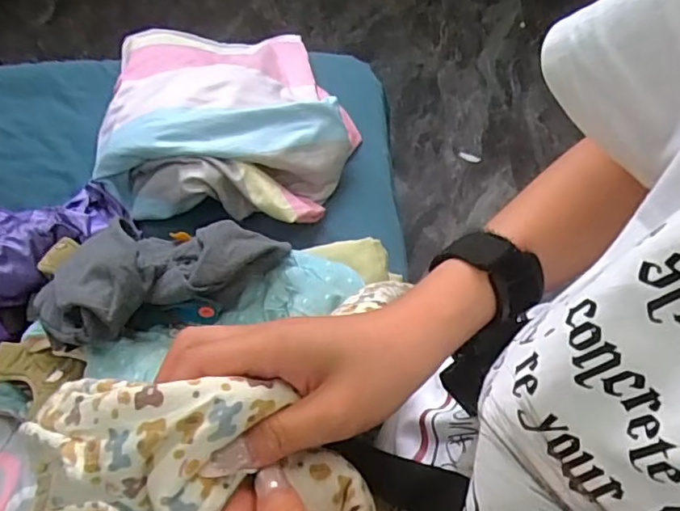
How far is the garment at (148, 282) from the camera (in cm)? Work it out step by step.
Edge pixels: (31, 306), (291, 245)
Physical span: about 31.3 cm
Span in pixels = sqrt((291 - 31)^2 + (306 - 245)^2) = 267 px
Focal length: about 580 px
Depth = focal length * physical span / span in pixels = 580 * 31.3 / 267 = 68.0 cm
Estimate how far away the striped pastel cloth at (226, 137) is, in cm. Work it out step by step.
Edge pixels: (97, 136), (360, 136)
Physical span: about 42.7 cm
Span in pixels = 360 - 97 = 263 px
Depth = focal length * physical span / span in pixels = 580 * 42.7 / 263 = 94.2 cm
